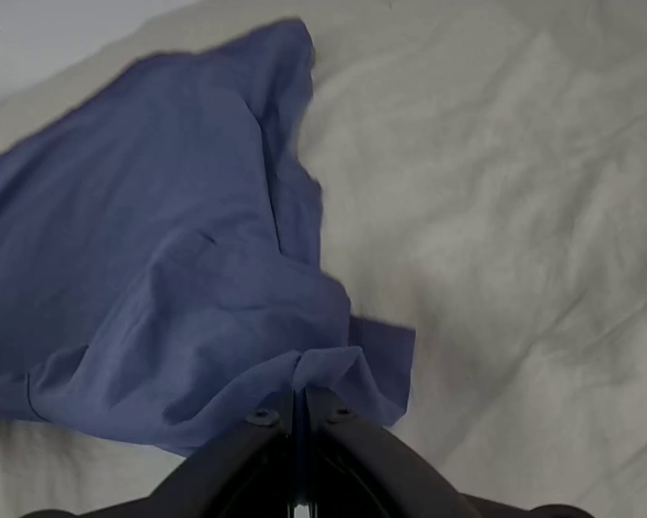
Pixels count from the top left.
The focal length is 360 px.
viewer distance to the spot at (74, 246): 27 centimetres.
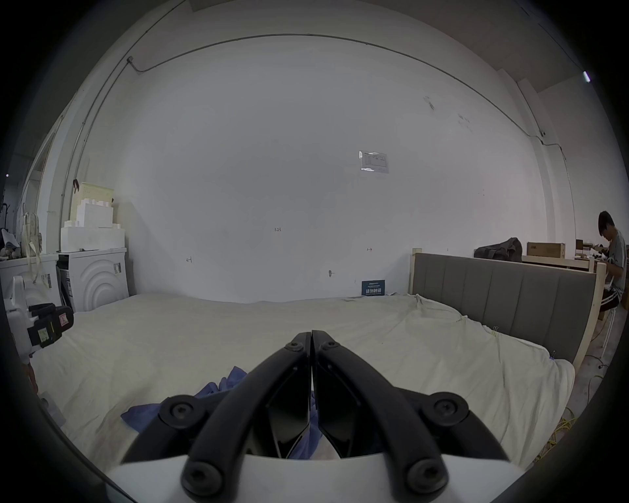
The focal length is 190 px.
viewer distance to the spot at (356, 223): 121 centimetres.
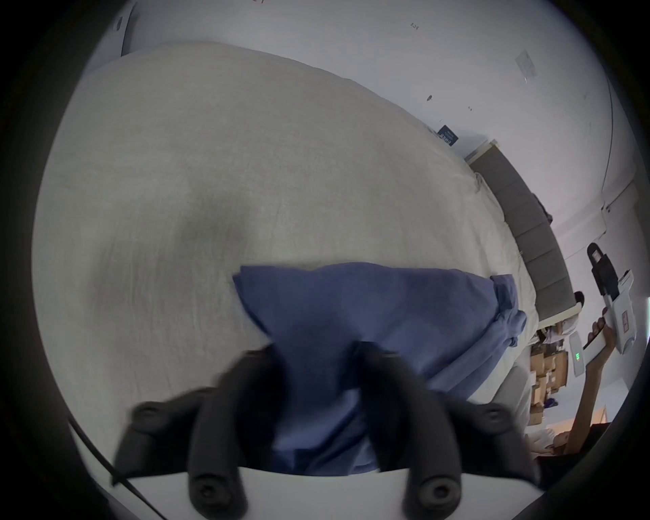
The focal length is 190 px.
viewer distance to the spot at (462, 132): 86 centimetres.
